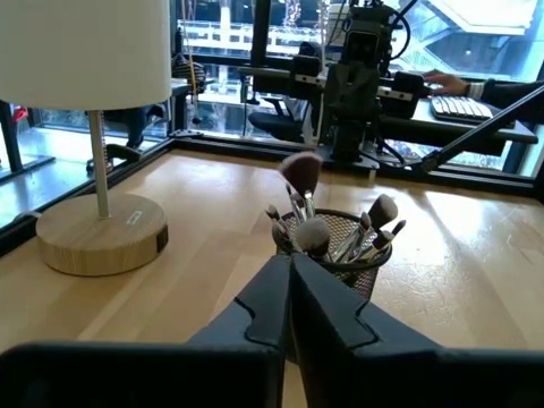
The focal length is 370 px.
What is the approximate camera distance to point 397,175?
72.7 centimetres

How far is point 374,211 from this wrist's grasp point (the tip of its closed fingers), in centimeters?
20.7

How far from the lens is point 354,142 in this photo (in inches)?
28.51

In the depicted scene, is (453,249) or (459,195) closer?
(453,249)

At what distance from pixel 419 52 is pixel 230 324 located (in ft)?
10.437

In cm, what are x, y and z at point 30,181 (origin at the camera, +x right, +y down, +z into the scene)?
(-172.6, -15.8, 248.9)

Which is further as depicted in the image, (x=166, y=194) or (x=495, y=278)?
(x=166, y=194)

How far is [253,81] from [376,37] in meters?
0.609

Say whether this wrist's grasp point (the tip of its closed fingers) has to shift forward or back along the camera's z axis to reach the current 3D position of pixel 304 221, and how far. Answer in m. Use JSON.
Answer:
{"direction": "forward", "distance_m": 0.157}

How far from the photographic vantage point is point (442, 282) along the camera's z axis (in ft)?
1.391

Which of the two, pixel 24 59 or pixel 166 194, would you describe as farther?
pixel 166 194

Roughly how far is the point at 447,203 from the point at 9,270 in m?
0.641

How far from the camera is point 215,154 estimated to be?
2.556ft

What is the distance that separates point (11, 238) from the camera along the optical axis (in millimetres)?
396

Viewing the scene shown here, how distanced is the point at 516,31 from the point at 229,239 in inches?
111.01

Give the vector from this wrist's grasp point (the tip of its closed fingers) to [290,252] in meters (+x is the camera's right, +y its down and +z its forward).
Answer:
(0.010, 0.014, 0.153)

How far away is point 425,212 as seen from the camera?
1.967 feet

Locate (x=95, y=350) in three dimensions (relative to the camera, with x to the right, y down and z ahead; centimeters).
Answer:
(-1.7, 1.5, 3.5)

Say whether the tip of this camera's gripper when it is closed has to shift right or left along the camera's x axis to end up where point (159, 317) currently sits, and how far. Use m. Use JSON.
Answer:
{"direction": "left", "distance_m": 0.106}

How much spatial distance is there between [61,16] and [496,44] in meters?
2.956

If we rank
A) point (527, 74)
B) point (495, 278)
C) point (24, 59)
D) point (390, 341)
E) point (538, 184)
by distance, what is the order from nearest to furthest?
point (390, 341) < point (24, 59) < point (495, 278) < point (538, 184) < point (527, 74)

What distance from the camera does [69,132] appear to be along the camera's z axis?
11.298 ft

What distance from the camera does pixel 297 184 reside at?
0.304 meters

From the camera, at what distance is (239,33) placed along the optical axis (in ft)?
9.551

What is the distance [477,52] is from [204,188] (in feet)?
8.898

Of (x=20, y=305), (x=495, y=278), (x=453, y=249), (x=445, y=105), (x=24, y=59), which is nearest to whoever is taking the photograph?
(x=24, y=59)

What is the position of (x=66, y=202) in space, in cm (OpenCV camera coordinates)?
(-25.5, -0.2, 43.6)
